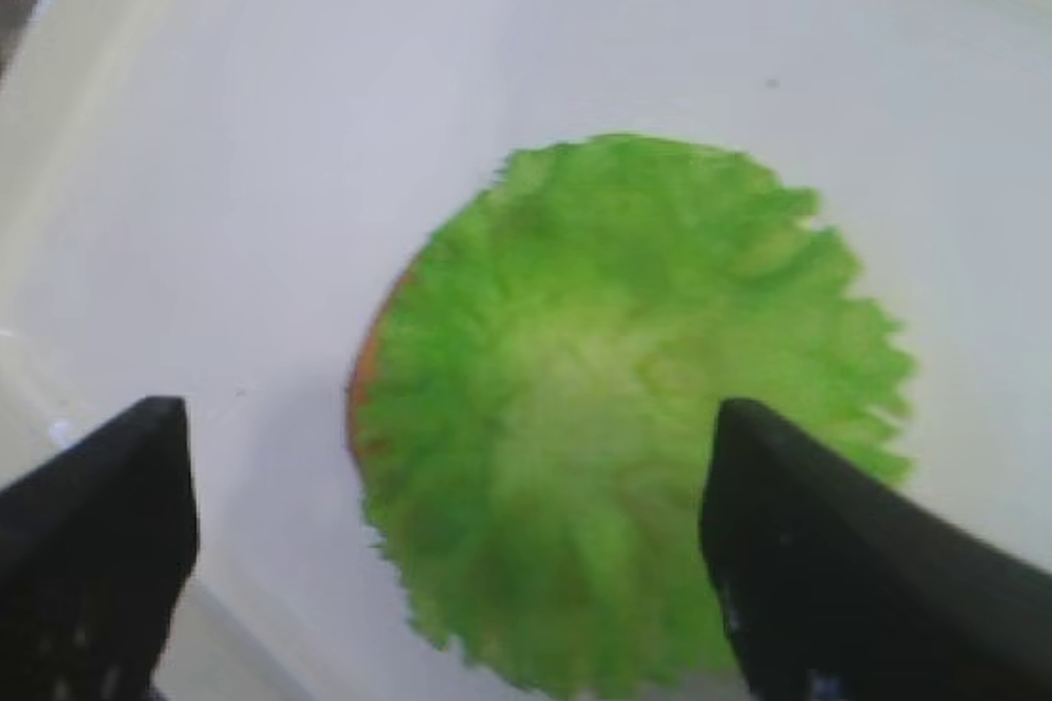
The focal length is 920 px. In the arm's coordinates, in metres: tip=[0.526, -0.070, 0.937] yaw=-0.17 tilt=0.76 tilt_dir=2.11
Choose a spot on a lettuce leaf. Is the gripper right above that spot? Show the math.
Lettuce leaf: at (629, 412)
Going straight down, the gripper lands at: (643, 458)
Offset right in the image ≈ -0.003 m
Offset up in the image ≈ 0.009 m
Image right, in the arm's axes = (cos(yaw), sin(yaw)) = (cos(-0.17), sin(-0.17)) = (0.986, -0.169)
Image up, in the arm's axes = (-sin(yaw), cos(yaw)) = (0.169, 0.986)
Move = offset right × image right + offset up × image up = -0.003 × (0.986, -0.169) + 0.009 × (0.169, 0.986) = (-0.001, 0.009) m
Target = tip + move = (0.526, -0.070) + (-0.001, 0.009) = (0.525, -0.061) m
Length of the move = √((-0.001)² + 0.009²) = 0.009 m
Lined up (within 0.02 m)? 0.009 < 0.02, so yes
